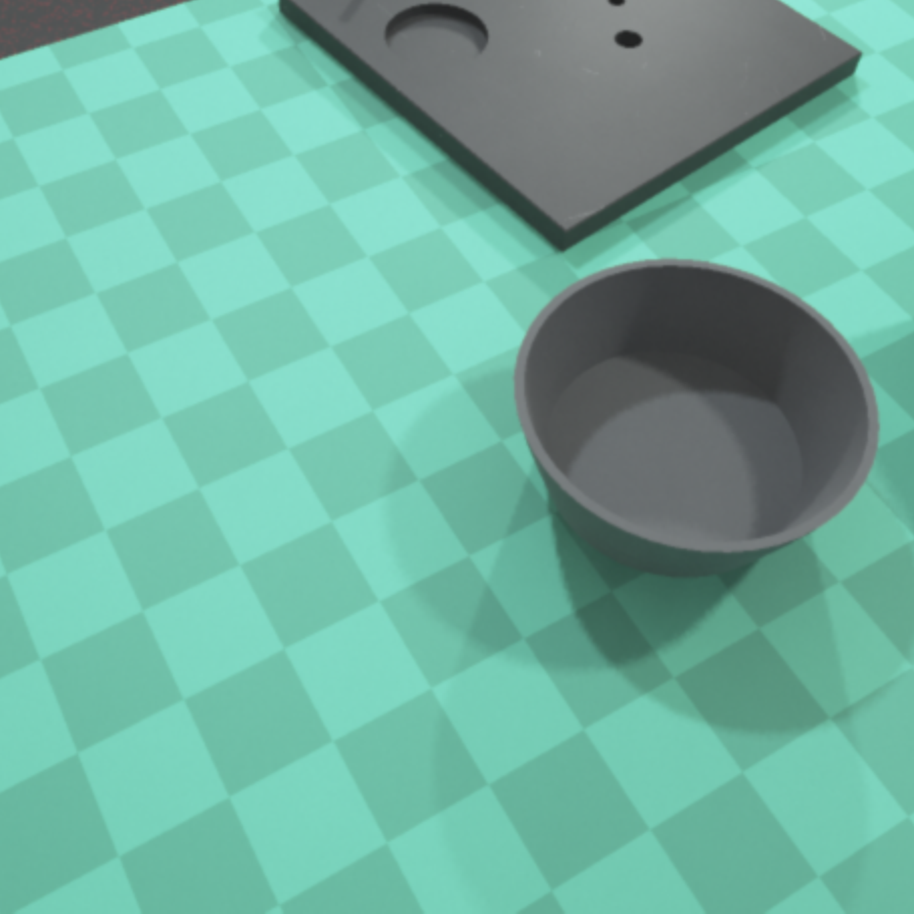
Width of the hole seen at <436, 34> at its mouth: 38 millimetres
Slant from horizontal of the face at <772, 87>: 0°
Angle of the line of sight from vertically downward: 33°
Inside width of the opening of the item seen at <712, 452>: 87 millimetres
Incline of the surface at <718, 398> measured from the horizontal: 0°
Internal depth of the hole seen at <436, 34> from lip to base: 5 millimetres
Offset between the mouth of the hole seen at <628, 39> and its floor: 5 millimetres
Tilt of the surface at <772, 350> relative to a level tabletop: 72°
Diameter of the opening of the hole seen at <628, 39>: 10 millimetres
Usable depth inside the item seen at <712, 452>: 27 millimetres
